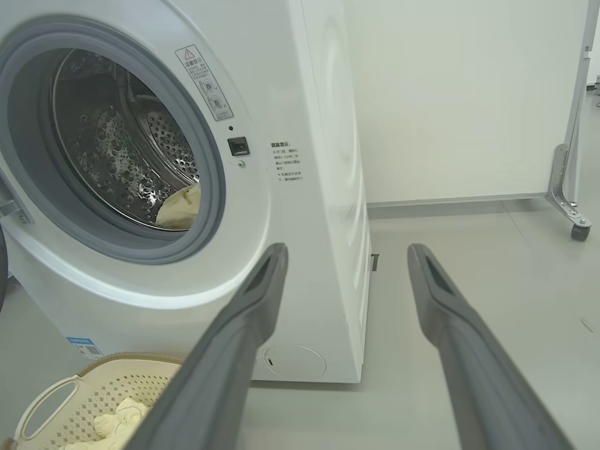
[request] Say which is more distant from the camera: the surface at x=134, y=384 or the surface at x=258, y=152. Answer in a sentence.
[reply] Measured from the camera, the farther of the surface at x=134, y=384 and the surface at x=258, y=152 is the surface at x=134, y=384.
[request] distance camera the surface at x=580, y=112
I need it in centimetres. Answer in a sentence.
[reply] The surface at x=580, y=112 sits 80.5 cm from the camera.
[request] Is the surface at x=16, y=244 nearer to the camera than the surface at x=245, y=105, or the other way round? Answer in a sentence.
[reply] Comparing how far the surface at x=245, y=105 and the surface at x=16, y=244 are from the camera, the nearer is the surface at x=245, y=105.
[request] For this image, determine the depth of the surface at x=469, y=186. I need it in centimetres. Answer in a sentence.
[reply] Looking through the camera, the surface at x=469, y=186 is about 98.7 cm away.
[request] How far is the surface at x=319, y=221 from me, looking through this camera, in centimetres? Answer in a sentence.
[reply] The camera is separated from the surface at x=319, y=221 by 38.8 cm.
